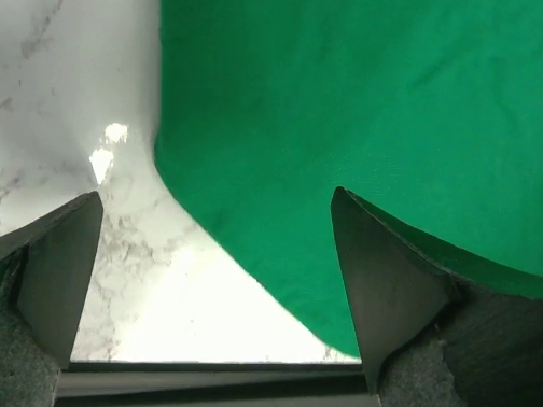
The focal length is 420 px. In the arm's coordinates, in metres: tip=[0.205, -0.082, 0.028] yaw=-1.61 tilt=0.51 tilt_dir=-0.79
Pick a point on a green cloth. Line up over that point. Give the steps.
Green cloth: at (360, 40)
Where the gripper would land: (194, 170)
Error right in the image ≈ 0.068 m
Error up in the image ≈ 0.046 m
Image right, in the arm's axes = (cos(yaw), sin(yaw)) = (cos(-1.61), sin(-1.61)) = (-0.039, -0.999)
Image up, in the arm's axes = (-sin(yaw), cos(yaw)) = (0.999, -0.039)
Move = error right × image right + error up × image up = 0.068 × (-0.039, -0.999) + 0.046 × (0.999, -0.039) = (0.043, -0.070) m
Target = tip + move = (0.205, -0.082) + (0.043, -0.070) = (0.248, -0.152) m
Length of the move = √(0.043² + (-0.070)²) = 0.082 m
Lined up to begin with (within 0.02 m)? 0.082 ≥ 0.02, so no
